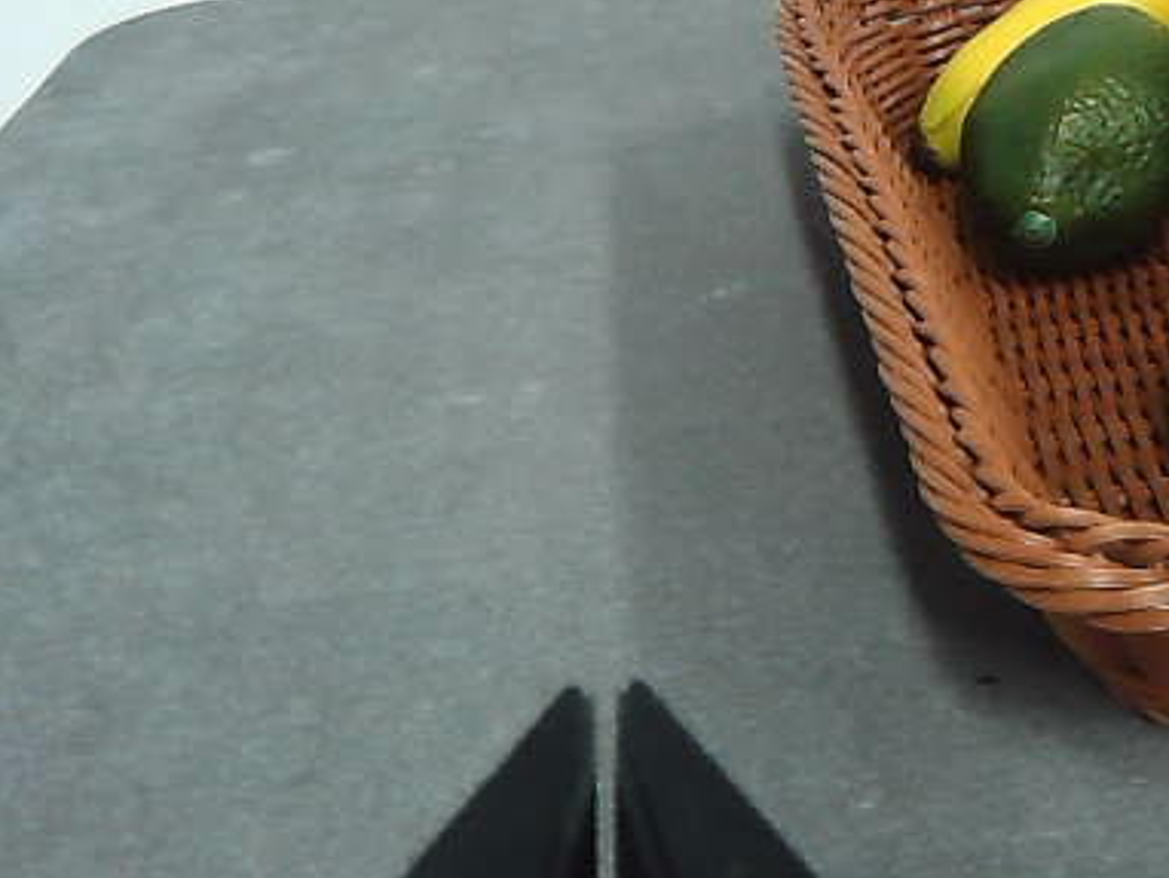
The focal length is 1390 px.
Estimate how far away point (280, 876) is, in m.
0.257
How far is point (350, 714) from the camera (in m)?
0.288
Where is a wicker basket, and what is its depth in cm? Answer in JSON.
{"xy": [1035, 390], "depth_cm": 32.8}
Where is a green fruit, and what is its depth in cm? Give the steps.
Pixel: (1084, 123)
Endpoints: (1005, 255), (1159, 23)
Apparent size = √((1159 - 1005)² + (255 - 23)²) = 278 px
Actual size ≈ 7.1 cm
Depth = focal length · actual size / apparent size = 1390 · 7.1 / 278 = 35.5 cm
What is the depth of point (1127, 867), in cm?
23.4
